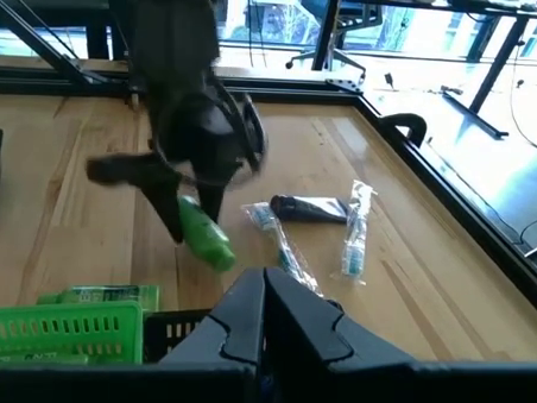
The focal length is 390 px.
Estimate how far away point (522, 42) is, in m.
2.73
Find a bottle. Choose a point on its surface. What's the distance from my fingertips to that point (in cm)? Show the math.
Where the fingertips would meet: at (268, 278), depth ≈ 10.9 cm
Bottle: at (206, 238), depth ≈ 36.6 cm
Forward = object depth - fingertip depth = 36.6 - 10.9 = 25.7 cm
Right of the fingertips ≈ -3.5 cm
Down from the fingertips ≈ 0.6 cm
Straight-line distance = √(forward² + right² + down²) = √(25.7² + (-3.5)² + 0.6²) = 25.9 cm
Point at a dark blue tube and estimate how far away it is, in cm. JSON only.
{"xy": [309, 208], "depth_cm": 45.0}
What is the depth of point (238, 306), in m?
0.08
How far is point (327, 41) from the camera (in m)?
2.53
